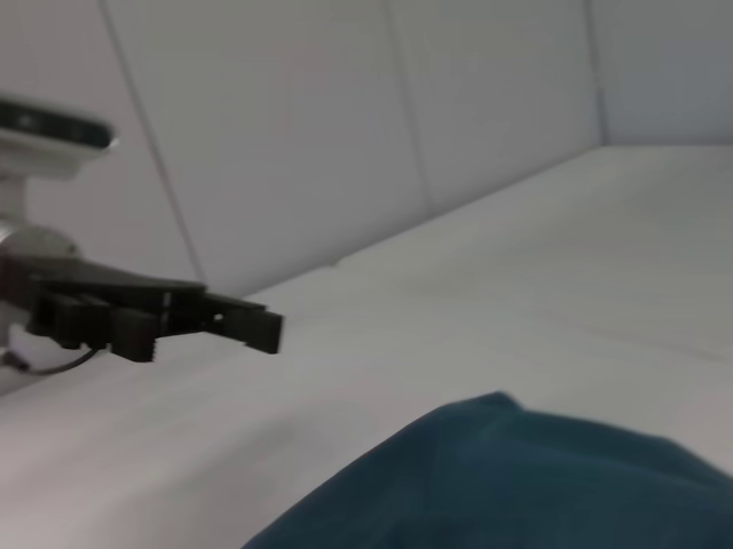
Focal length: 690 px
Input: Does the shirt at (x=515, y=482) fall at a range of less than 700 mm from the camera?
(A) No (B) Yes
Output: B
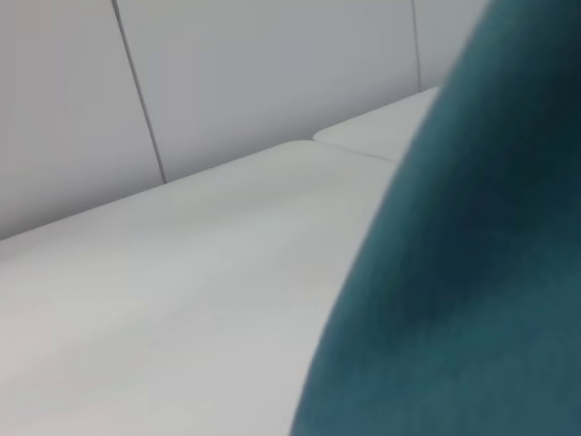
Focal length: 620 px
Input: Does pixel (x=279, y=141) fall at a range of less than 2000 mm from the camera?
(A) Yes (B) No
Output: A
